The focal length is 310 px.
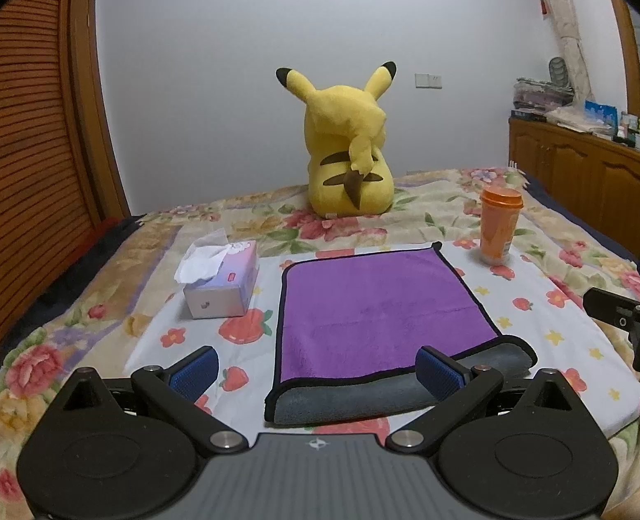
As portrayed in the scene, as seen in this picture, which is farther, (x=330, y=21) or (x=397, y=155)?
(x=397, y=155)

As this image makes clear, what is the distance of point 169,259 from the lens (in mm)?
683

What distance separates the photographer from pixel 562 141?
3.854 feet

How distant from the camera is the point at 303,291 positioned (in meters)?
0.491

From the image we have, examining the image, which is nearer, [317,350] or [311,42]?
[317,350]

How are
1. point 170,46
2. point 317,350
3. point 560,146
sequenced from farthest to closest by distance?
point 170,46 > point 560,146 > point 317,350

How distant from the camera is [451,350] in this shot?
1.123 ft

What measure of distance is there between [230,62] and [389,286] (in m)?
1.647

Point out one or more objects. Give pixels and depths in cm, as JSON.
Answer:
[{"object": "towel", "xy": [378, 306], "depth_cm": 43.6}, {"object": "yellow plush", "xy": [345, 153], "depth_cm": 76.3}, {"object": "sheet", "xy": [563, 322], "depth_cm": 34.7}, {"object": "tissue box", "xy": [221, 281], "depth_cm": 43.5}, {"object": "orange cup", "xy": [500, 226], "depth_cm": 47.1}, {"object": "flowered blanket", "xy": [275, 228], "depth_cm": 82.4}]

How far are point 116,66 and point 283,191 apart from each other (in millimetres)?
1557

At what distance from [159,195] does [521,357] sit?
2.036 meters

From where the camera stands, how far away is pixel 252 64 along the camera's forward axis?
57.65 inches

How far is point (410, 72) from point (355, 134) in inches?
48.67

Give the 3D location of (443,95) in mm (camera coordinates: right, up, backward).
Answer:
(750, 1019, -1585)

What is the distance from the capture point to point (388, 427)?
265mm

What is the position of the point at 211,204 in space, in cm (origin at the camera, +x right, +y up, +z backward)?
(-38.8, 20.3, -104.1)

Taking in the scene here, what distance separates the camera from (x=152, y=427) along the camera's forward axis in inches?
2.19

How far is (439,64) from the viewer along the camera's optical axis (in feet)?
4.881
